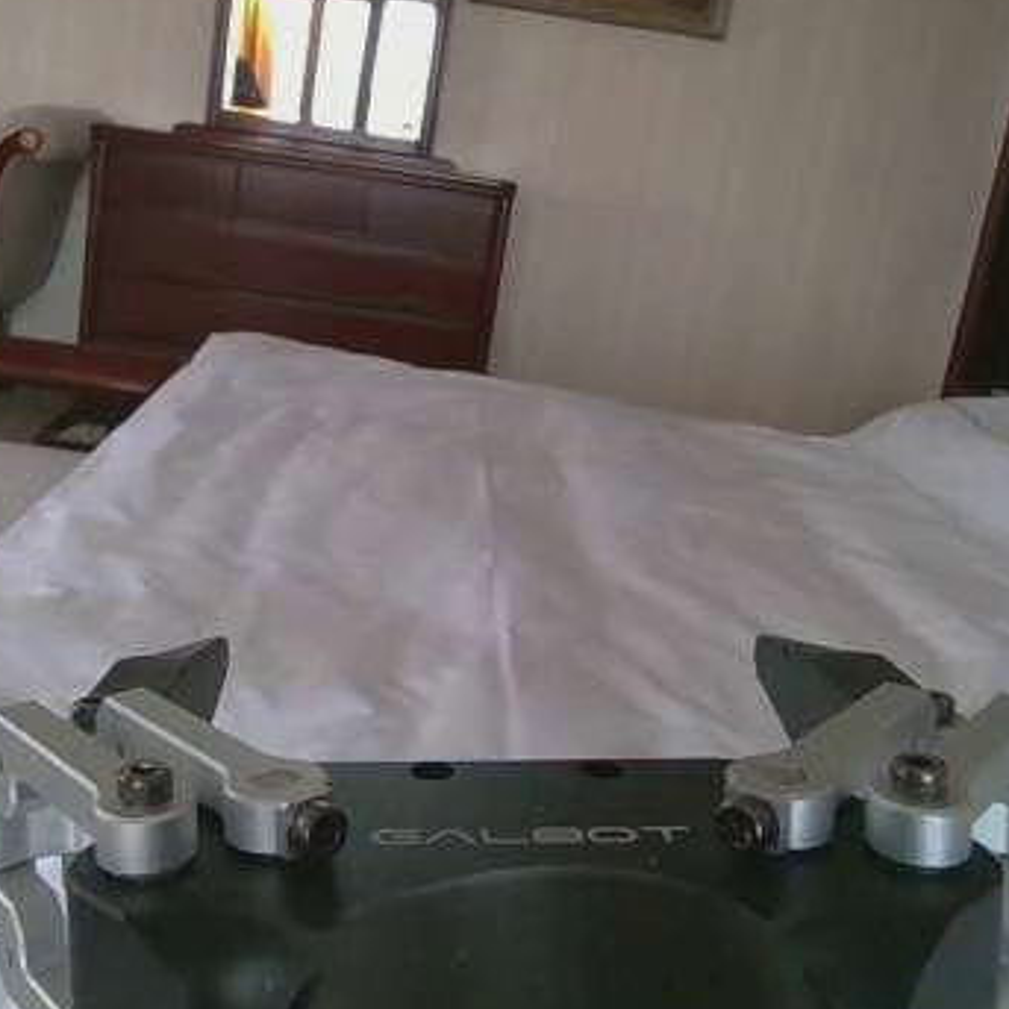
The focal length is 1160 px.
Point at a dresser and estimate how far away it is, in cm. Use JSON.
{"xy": [319, 245], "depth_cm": 325.4}
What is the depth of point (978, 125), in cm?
370.7
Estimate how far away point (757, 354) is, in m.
3.835
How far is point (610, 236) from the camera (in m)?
3.741
